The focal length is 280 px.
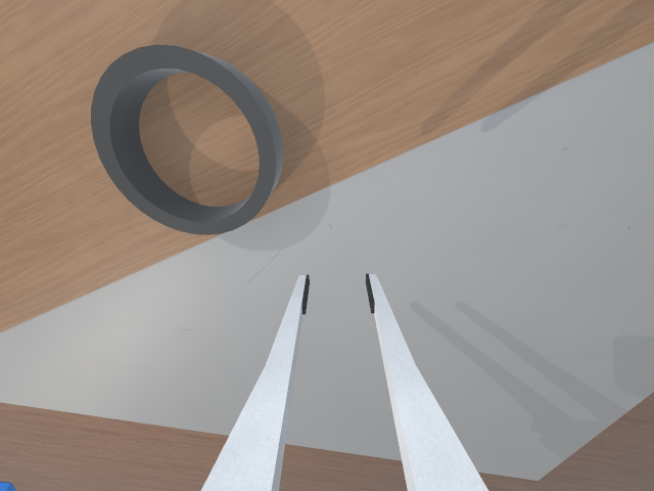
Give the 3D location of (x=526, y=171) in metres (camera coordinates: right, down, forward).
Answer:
(0.122, -0.045, 0.169)

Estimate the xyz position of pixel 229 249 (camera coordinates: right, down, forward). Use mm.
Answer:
(-70, 3, 200)

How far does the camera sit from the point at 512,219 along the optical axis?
18.5 cm

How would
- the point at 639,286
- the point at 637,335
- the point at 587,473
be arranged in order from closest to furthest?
the point at 639,286 → the point at 637,335 → the point at 587,473

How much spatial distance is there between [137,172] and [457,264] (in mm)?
216

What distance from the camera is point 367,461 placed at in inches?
60.97

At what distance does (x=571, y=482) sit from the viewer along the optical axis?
1.612 meters

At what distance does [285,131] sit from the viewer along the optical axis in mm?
161

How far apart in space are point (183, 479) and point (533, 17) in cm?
240.1

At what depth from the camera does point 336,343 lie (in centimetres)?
24.4

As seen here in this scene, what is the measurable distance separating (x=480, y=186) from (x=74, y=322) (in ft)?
1.106

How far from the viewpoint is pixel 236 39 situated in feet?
0.460

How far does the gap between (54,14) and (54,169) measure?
0.084 m

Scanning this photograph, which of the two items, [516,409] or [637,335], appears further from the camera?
[516,409]

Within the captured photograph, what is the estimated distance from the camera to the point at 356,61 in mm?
144

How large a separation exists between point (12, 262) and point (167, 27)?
211mm

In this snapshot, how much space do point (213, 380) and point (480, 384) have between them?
26.0 centimetres

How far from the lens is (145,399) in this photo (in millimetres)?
290

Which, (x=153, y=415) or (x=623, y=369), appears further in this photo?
(x=153, y=415)

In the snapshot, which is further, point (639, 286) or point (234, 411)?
point (234, 411)

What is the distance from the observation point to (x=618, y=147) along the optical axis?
0.162m

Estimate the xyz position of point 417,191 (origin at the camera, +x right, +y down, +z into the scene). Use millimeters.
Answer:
(58, -34, 177)

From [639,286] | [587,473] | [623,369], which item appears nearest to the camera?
[639,286]

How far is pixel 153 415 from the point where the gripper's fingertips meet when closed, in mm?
309

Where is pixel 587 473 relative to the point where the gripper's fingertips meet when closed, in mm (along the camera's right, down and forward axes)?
(1454, 1260, 1421)

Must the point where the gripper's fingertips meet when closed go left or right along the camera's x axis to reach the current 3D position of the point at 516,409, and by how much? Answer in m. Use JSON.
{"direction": "right", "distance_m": 0.190}
